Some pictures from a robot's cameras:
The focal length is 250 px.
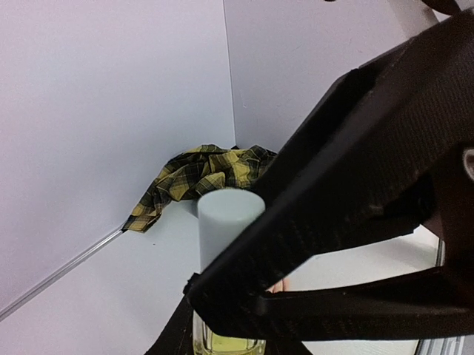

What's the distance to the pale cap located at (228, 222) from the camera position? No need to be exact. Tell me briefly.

It's roughly 0.05 m from the lens.

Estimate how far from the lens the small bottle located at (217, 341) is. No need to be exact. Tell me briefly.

0.06 m from the camera.

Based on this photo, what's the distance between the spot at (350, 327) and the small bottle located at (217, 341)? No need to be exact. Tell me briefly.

0.04 m

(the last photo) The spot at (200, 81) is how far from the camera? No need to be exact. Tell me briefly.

It's roughly 0.73 m from the lens.

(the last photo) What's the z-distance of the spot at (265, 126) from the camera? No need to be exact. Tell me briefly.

Around 0.83 m.

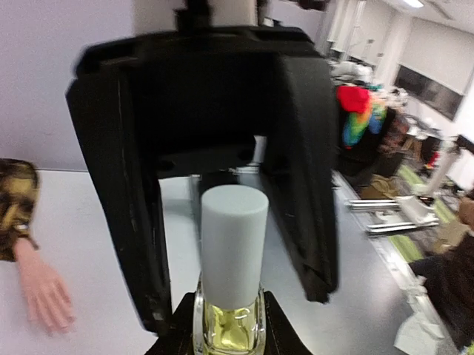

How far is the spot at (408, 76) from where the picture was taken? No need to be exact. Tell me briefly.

About 4.23 m from the camera.

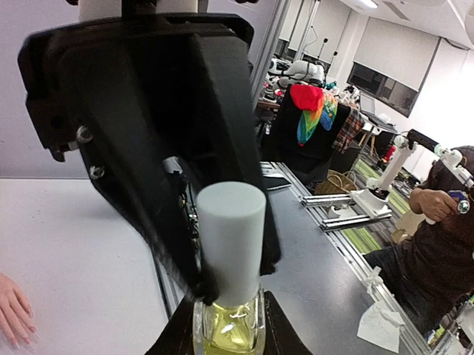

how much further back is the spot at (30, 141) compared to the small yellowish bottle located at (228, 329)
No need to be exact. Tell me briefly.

0.49 m.

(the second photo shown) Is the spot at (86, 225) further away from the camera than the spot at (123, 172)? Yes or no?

yes

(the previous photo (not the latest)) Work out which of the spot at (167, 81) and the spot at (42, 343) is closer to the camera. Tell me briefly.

Should be the spot at (167, 81).

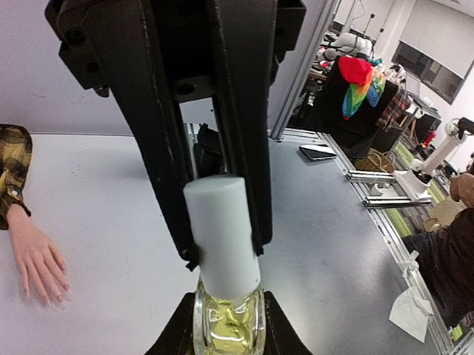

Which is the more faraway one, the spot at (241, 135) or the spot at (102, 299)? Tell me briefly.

The spot at (102, 299).

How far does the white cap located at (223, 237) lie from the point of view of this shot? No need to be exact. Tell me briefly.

Maybe 0.06 m.

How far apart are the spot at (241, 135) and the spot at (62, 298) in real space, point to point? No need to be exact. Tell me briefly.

approx 0.43 m

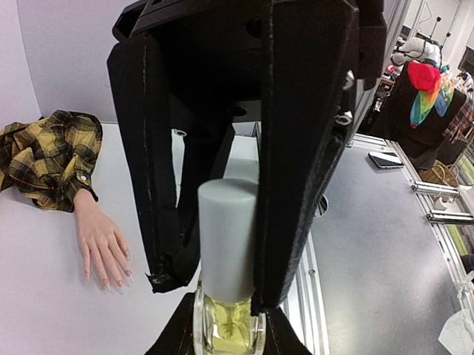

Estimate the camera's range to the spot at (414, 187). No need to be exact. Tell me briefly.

0.67 m from the camera.

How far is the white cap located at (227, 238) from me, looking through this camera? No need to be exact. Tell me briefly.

Roughly 0.06 m from the viewpoint.

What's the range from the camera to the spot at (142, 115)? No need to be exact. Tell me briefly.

Its depth is about 0.07 m.

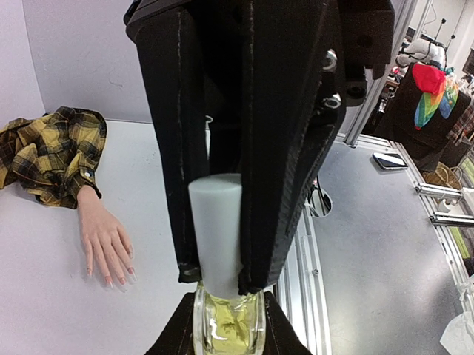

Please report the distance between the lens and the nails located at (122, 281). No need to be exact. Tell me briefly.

Somewhere near 0.37 m.

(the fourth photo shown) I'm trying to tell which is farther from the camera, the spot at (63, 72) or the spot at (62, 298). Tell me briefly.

That would be the spot at (63, 72).

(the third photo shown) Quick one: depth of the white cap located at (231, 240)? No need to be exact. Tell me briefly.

I'd estimate 0.06 m.

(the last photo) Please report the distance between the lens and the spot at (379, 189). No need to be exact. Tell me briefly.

I'd estimate 0.64 m.

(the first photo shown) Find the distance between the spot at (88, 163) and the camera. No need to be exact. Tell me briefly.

0.54 m.

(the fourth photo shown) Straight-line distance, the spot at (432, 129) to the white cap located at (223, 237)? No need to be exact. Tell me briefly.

About 4.81 m apart.

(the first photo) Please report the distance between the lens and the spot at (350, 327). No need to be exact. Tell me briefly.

0.04 m.

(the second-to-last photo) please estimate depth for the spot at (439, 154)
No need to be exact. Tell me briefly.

I'd say 1.60 m.

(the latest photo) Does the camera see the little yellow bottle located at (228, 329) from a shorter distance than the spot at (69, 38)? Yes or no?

yes

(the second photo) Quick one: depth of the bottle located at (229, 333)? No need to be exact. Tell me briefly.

0.06 m.

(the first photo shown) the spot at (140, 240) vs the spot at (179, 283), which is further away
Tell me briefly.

It's the spot at (140, 240).

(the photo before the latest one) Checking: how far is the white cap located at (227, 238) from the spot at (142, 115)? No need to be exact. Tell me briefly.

roughly 0.04 m

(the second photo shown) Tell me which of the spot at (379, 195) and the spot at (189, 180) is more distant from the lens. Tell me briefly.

I think the spot at (379, 195).

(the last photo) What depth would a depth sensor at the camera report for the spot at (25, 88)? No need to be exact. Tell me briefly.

About 0.58 m.

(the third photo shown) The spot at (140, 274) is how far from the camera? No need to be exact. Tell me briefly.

Its depth is about 0.48 m.

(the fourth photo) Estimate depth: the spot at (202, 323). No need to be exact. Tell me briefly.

0.07 m.

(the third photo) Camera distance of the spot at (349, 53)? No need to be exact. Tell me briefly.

About 4.88 m from the camera.

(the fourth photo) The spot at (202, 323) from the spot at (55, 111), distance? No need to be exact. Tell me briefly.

approx 0.75 m

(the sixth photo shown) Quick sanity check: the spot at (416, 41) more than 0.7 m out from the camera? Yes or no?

yes

